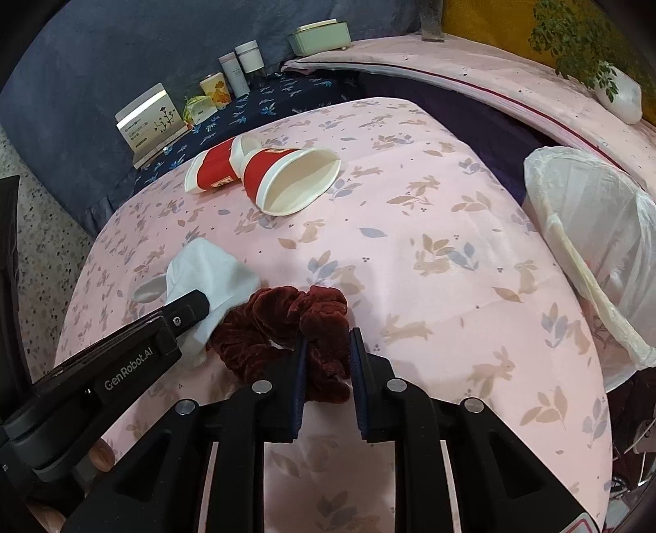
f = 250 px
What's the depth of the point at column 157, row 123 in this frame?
About 60.4 cm.

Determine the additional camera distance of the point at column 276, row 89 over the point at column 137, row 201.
About 25.7 cm.

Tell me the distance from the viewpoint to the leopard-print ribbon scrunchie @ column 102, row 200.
Not visible.

